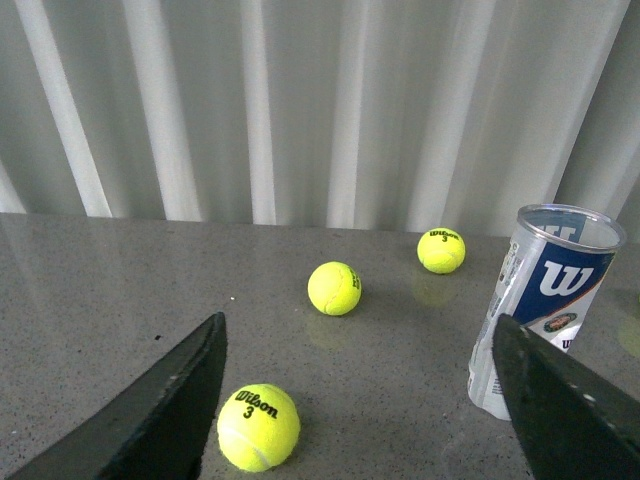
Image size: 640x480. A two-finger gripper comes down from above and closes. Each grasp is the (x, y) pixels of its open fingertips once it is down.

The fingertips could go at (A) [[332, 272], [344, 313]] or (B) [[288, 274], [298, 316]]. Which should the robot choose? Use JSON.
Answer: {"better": "A", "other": "misses"}

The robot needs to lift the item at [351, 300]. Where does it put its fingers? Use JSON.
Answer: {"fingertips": [[303, 280], [368, 301]]}

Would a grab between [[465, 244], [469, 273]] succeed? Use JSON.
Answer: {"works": false, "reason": "slips"}

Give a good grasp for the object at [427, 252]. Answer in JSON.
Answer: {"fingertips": [[412, 242], [471, 258]]}

